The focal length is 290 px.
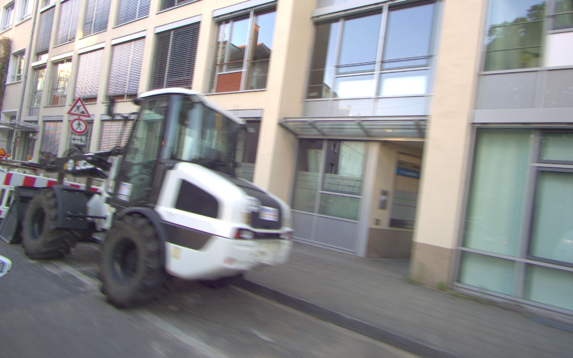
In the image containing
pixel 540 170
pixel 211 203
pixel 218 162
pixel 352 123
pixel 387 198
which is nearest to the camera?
pixel 211 203

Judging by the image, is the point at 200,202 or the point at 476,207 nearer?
the point at 200,202

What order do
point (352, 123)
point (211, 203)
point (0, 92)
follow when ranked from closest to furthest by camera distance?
point (211, 203) → point (352, 123) → point (0, 92)

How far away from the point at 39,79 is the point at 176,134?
20.3 meters

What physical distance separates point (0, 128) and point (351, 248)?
24018mm

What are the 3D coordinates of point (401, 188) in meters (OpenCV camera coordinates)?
(3.04, 0.05, 7.87)

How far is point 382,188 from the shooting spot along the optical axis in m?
7.62

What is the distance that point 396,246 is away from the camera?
7862mm

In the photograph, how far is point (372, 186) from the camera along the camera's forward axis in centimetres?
752

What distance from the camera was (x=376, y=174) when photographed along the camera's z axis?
24.7 feet

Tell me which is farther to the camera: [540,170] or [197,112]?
[540,170]

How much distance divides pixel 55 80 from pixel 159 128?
17489 mm

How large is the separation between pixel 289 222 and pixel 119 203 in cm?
227

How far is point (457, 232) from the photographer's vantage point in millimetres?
5509

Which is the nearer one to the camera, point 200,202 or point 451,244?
point 200,202

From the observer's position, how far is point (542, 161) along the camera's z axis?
16.5ft

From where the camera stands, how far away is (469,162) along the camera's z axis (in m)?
5.59

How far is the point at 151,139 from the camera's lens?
12.0ft

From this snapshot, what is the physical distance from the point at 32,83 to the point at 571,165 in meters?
24.4

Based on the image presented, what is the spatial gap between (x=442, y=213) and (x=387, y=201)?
207 cm

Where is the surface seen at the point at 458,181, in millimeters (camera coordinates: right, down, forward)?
(3197, -106, 5506)

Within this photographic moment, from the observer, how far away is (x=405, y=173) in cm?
788

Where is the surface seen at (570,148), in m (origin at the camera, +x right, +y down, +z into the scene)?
(4.83, -0.63, 5.03)
